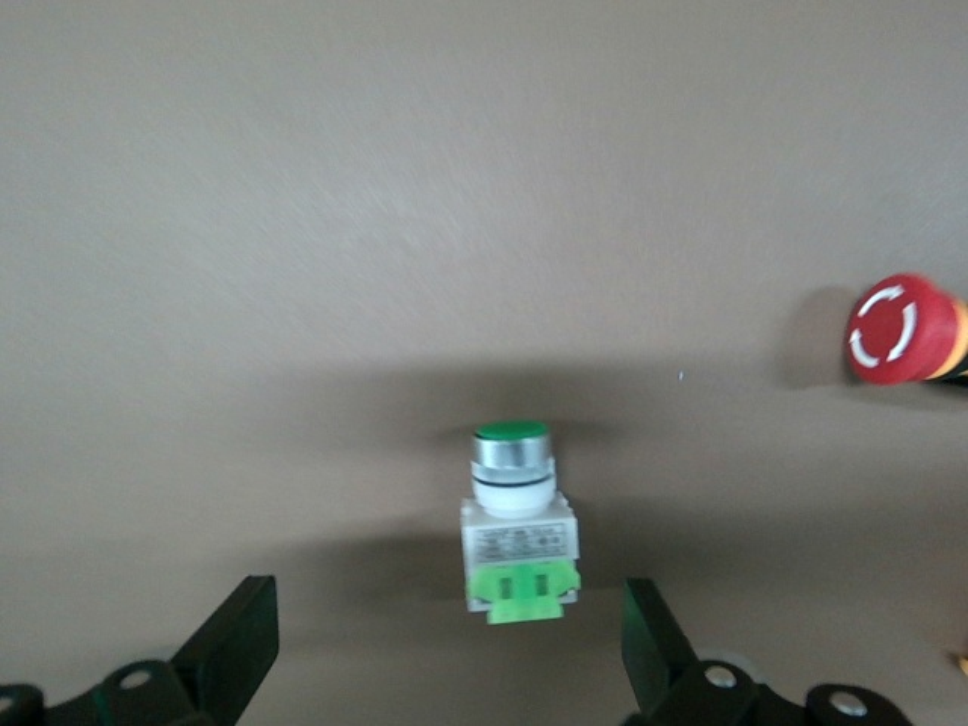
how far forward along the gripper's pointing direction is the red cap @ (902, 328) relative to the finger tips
37 millimeters
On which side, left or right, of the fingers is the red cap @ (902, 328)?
right
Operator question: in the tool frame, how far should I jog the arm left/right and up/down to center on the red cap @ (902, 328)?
149 millimeters to the right; 73 millimeters up
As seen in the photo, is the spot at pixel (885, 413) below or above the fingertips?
above
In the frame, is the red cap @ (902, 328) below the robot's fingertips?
no
